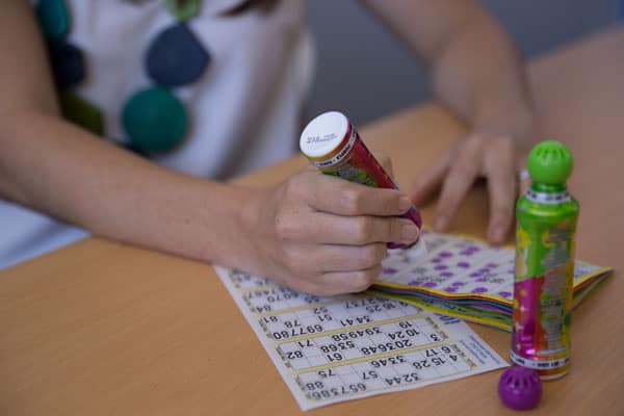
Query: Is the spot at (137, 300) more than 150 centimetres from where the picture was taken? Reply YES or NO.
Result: NO
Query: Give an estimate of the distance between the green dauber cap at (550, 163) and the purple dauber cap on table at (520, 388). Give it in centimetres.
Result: 14 centimetres
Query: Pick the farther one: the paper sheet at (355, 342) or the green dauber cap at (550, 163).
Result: the paper sheet
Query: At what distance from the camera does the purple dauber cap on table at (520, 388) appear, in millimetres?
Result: 657 millimetres
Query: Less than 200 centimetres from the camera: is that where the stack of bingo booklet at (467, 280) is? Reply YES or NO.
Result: YES
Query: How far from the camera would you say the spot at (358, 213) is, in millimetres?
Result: 724 millimetres
